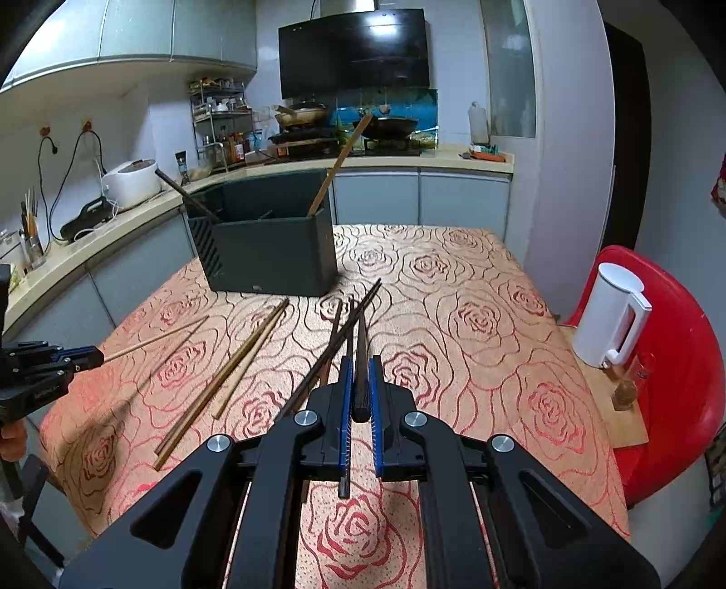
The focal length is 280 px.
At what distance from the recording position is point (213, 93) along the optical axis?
1.079 metres

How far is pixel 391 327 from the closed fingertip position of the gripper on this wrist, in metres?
0.189

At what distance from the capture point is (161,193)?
0.982 meters

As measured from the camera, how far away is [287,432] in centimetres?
7.2

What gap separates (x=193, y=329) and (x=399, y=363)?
0.275m

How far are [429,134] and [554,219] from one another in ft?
3.140

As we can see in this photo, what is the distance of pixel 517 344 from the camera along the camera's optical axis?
0.274 meters

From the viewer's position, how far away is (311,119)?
1152 mm

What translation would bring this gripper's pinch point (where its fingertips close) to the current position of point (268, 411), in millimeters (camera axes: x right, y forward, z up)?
(-83, 96, -65)

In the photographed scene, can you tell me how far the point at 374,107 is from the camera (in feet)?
4.399

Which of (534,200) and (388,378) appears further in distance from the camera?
(534,200)

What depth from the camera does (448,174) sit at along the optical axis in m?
0.996

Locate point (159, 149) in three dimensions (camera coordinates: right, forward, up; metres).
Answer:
(-0.985, 0.961, 0.725)

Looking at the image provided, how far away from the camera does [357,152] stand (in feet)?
3.918

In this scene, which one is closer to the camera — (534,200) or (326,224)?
(326,224)

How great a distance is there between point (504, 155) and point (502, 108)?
280mm

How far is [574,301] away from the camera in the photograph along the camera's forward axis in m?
0.863

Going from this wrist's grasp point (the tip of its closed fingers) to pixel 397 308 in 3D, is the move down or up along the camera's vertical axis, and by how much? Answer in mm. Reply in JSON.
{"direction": "up", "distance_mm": 23}

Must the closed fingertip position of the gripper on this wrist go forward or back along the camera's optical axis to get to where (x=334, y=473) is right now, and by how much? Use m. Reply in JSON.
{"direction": "back", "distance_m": 0.064}

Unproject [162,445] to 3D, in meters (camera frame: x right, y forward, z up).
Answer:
(-0.178, 0.177, -0.133)

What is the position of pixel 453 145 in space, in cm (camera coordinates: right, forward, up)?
(53.3, 138.2, 87.6)

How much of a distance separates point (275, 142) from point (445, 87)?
987 mm

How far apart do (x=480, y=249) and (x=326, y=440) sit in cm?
48.9

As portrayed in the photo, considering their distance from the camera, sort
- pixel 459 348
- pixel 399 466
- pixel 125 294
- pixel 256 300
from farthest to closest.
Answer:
1. pixel 125 294
2. pixel 256 300
3. pixel 459 348
4. pixel 399 466

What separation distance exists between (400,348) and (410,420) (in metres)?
0.211

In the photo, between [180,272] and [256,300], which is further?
[180,272]

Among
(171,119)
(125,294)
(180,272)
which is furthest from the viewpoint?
(171,119)
